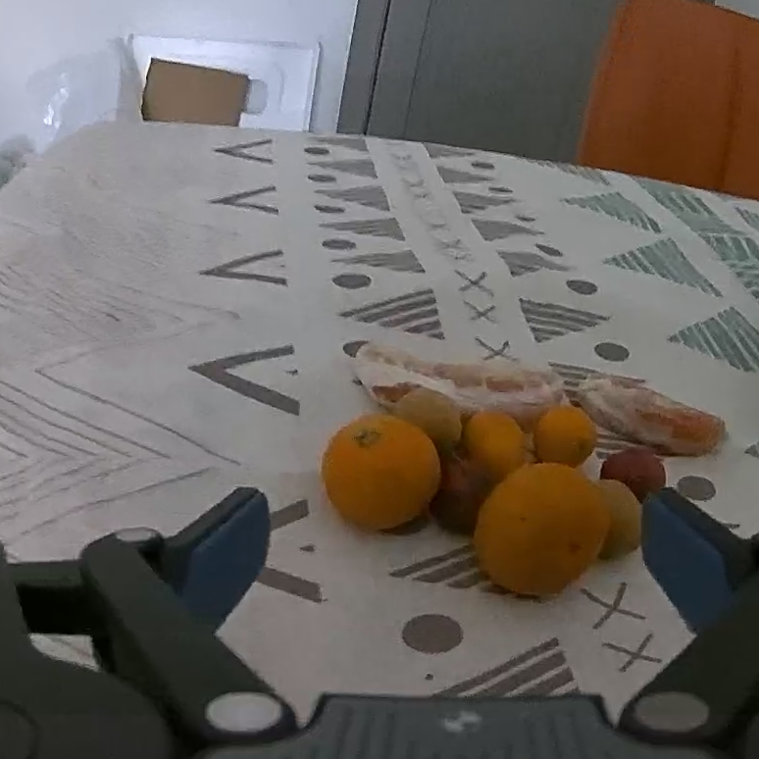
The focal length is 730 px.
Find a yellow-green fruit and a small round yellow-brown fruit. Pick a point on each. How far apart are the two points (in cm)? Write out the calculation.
Yellow-green fruit: at (426, 408), depth ≈ 26.2 cm
Small round yellow-brown fruit: at (562, 434), depth ≈ 27.5 cm
Difference across the image ≈ 5.3 cm
Depth difference = 27.5 - 26.2 = 1.3 cm
Distance = √(difference across the image² + depth difference²) = √(5.3² + 1.3²) = 5.5 cm
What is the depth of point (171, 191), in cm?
41.1
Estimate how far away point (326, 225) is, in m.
0.411
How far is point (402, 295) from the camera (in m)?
0.351
